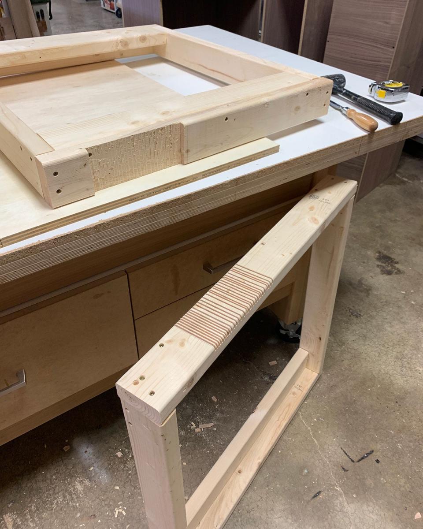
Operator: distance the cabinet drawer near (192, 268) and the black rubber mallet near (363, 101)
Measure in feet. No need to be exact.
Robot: 2 feet
